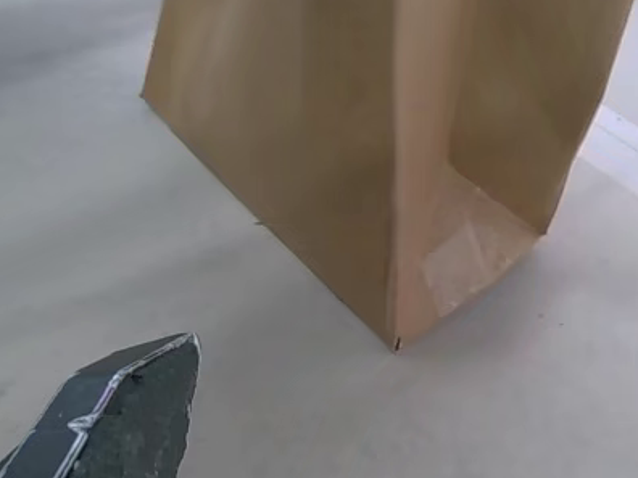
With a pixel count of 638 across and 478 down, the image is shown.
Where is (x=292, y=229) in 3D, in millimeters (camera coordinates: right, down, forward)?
(-10, -4, 252)

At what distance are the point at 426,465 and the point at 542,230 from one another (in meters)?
0.119

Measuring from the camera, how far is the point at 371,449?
19.7 cm

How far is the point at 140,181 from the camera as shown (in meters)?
0.286

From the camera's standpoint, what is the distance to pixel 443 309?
0.237 metres

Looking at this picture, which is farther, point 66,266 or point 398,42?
point 66,266

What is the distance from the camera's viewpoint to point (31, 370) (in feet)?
0.705

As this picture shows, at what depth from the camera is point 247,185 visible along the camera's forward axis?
0.271m

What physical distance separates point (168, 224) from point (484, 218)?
13.1 cm

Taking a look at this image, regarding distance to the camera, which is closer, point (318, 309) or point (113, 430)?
point (113, 430)

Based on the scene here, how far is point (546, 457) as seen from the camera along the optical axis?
19.5 cm

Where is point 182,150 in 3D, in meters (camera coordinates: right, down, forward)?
(-0.062, -0.041, 0.302)

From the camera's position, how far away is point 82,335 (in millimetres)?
226

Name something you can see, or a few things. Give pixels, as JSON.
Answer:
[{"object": "bag", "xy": [377, 87]}]

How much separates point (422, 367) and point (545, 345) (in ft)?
0.158

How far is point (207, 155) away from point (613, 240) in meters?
0.183

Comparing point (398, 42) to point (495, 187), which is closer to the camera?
point (398, 42)

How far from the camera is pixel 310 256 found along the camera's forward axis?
0.814ft
